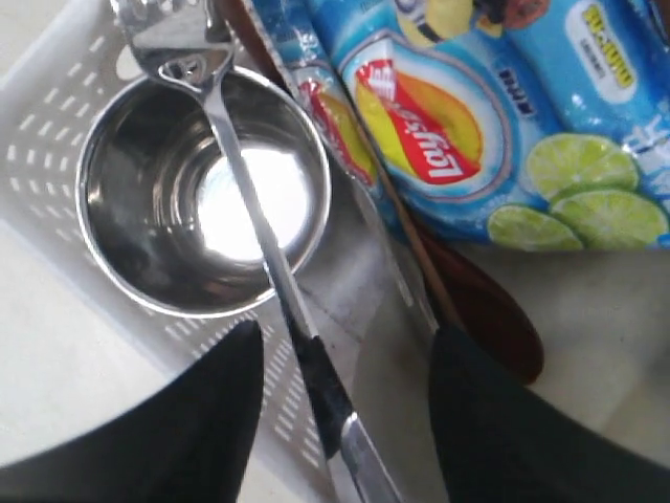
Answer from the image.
[request] Tell me the distance between the camera and the blue crisp packet at column 471, row 106.
[reply] Roughly 12.4cm
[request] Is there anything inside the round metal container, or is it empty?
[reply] It looks empty, with just a fork lying across its top.
[request] depth of the surface at column 431, row 156
[reply] Roughly 14.7cm
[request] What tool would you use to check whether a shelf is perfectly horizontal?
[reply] A spirit level
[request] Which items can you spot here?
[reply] I can see a metal fork, a shiny metal cup, a brown wooden spoon, blue Lay's packets, a pale basket and two dark gripper fingers.
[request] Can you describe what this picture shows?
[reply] A gripper's two dark fingers are held over a pale basket containing a metal cup, a long fork, a brown wooden spoon and blue Lay's packaging with limes on it.
